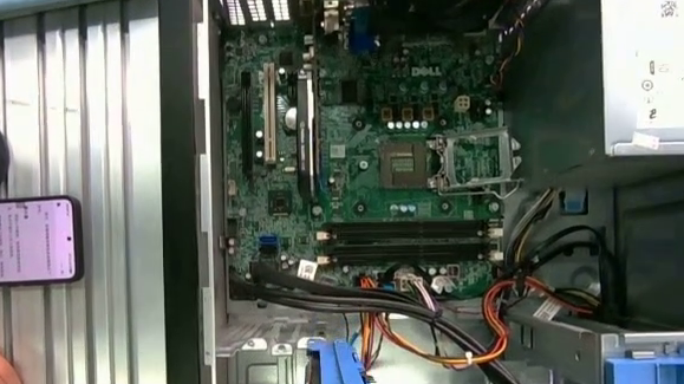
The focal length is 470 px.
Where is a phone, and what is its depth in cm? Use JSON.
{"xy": [21, 240], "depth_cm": 42.3}
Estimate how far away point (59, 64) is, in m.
0.434
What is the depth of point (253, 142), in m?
0.412
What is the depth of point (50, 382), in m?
0.436
